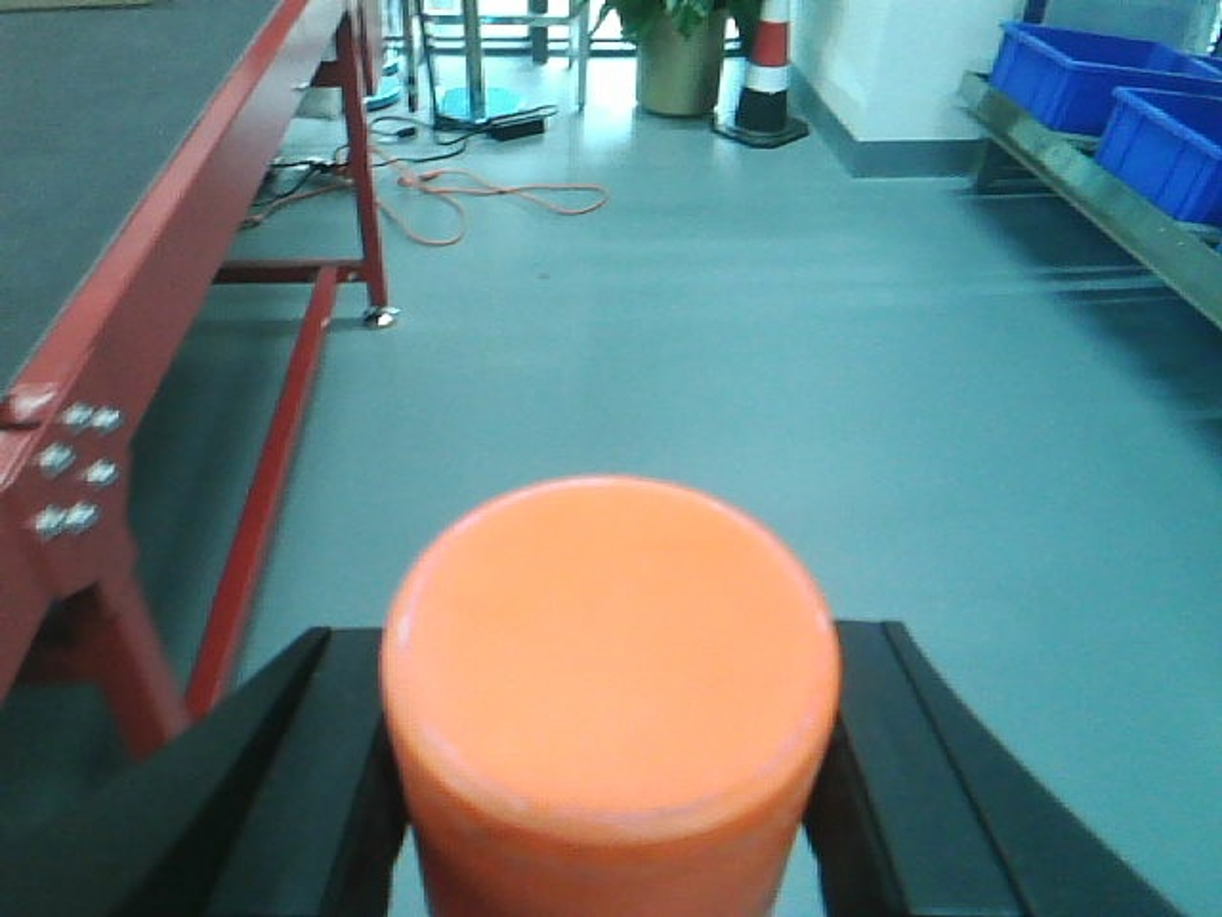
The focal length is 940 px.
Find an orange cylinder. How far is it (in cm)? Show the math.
Location: (611, 707)
Edges: (380, 696), (839, 696)
Size in the image = 839 - 380 = 459 px
Physical size: about 4.6 cm
Distance from the camera = focal length * physical size / size in the image = 940 * 4.6 / 459 = 9.4 cm
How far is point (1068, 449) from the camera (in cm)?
178.7
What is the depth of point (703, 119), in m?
2.988
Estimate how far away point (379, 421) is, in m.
1.793
